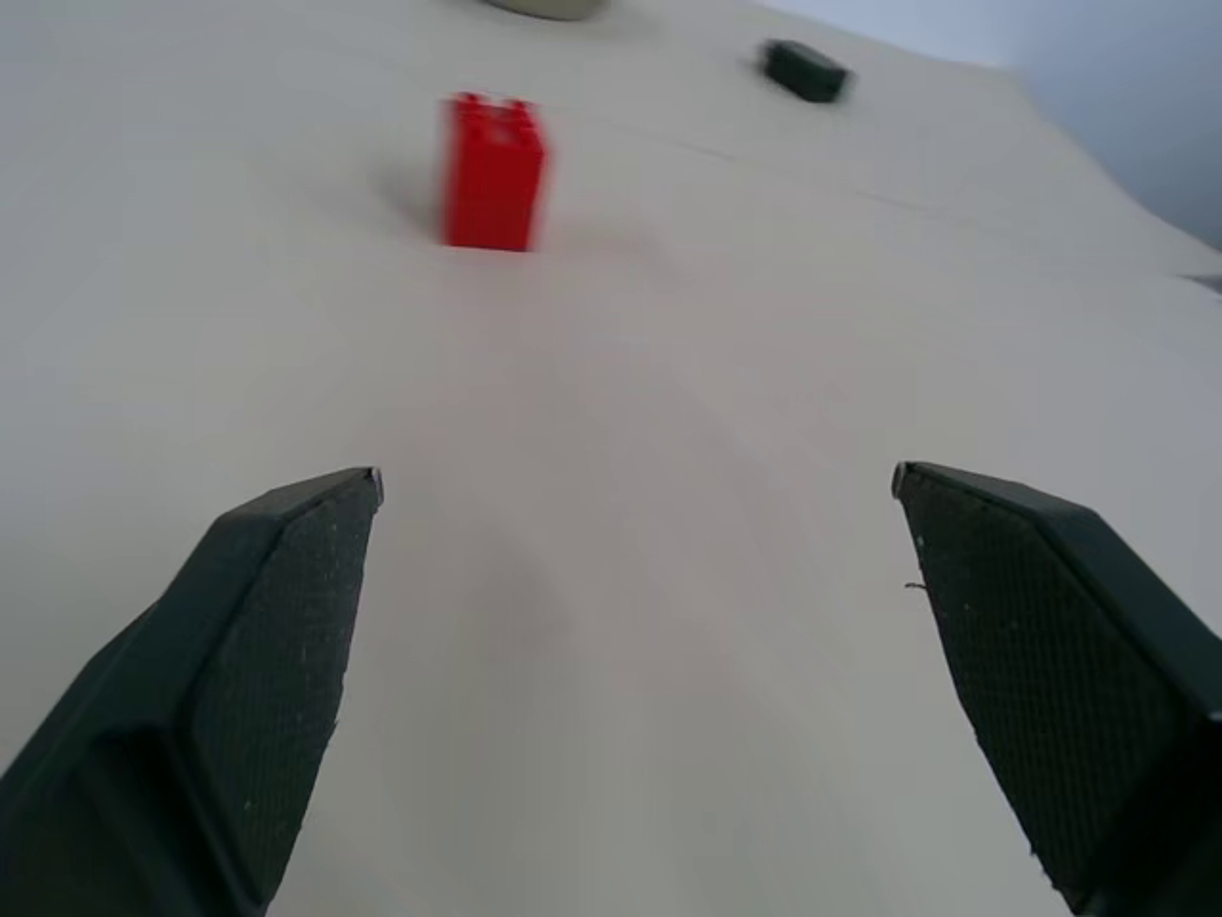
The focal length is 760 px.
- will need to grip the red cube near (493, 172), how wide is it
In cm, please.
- 3.1 centimetres
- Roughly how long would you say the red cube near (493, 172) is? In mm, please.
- 47 millimetres
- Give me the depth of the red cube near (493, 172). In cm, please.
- 23.5 centimetres
